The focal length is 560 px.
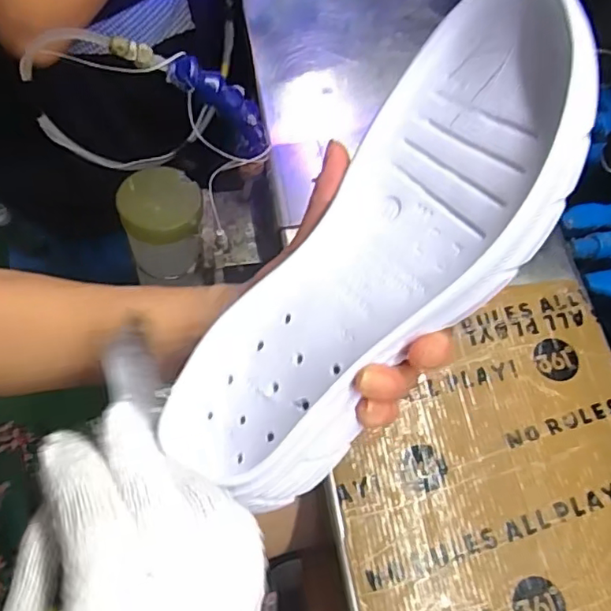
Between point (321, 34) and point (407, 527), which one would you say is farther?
point (321, 34)

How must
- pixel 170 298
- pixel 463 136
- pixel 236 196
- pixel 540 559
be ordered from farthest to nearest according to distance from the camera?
pixel 236 196, pixel 540 559, pixel 170 298, pixel 463 136

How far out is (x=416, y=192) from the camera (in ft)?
0.892

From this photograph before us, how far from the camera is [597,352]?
0.434 meters

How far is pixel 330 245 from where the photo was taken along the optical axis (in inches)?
10.95

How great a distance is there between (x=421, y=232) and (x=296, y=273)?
0.207 feet

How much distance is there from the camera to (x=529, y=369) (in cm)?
42.7

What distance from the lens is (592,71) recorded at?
222 millimetres

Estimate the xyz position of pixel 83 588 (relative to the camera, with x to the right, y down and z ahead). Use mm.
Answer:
(-67, 86, 169)

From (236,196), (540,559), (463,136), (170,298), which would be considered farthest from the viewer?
(236,196)

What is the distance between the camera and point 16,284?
33.1cm

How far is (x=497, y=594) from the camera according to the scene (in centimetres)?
36.5

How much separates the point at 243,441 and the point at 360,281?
0.314 ft

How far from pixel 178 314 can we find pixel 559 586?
0.301 metres

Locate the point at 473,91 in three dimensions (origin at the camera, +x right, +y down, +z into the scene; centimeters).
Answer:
(7.7, -9.8, 26.0)

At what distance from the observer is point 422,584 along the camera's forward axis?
365 mm

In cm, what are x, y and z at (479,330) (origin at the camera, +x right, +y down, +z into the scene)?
(13.5, 2.0, 43.7)

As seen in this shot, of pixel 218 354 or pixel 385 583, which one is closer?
pixel 218 354

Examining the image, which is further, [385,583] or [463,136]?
[385,583]

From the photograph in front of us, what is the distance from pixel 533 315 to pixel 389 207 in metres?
0.222

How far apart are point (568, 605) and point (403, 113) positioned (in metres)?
0.323

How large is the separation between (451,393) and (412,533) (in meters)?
0.103

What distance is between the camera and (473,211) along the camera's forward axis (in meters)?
0.252
